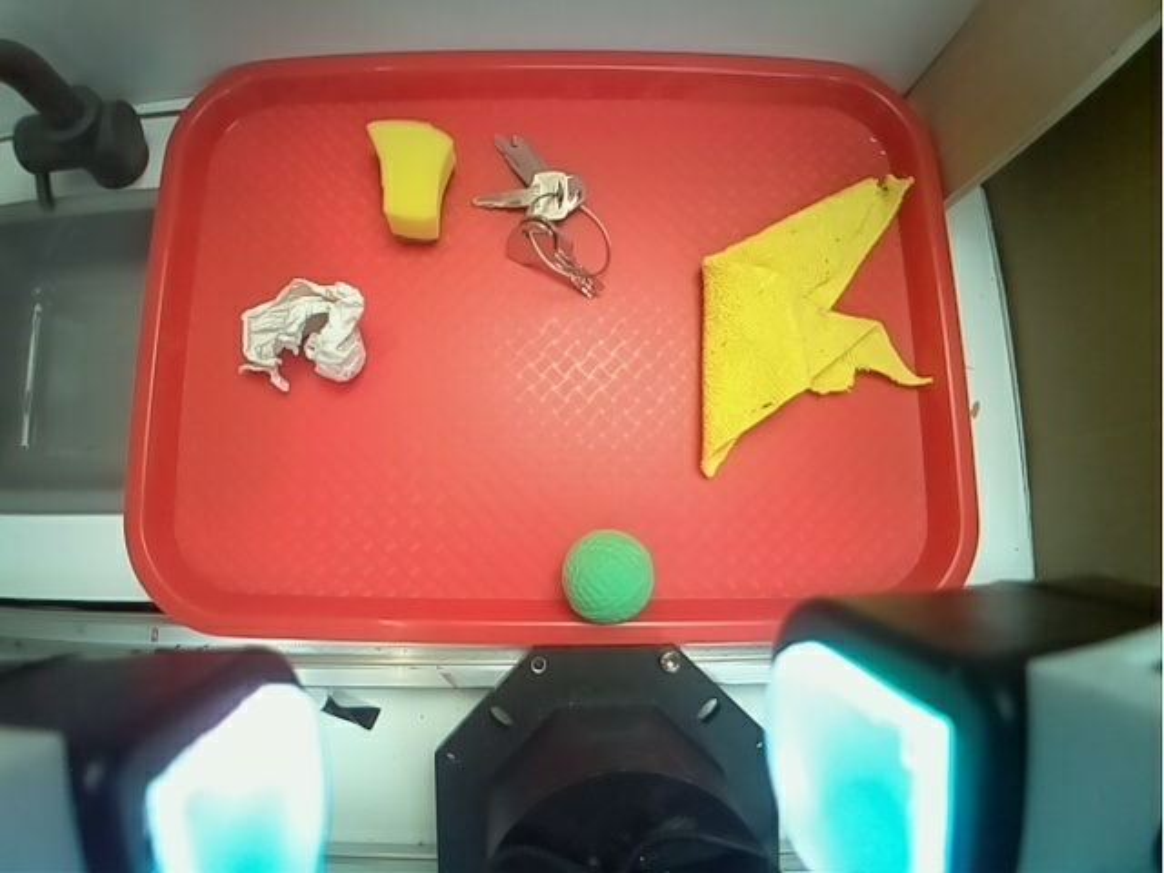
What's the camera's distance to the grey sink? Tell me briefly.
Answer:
Its depth is about 300 mm.
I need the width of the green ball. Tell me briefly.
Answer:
Around 40 mm across.
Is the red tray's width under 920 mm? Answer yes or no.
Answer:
Yes
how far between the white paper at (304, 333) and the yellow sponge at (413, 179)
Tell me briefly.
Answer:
Roughly 91 mm.
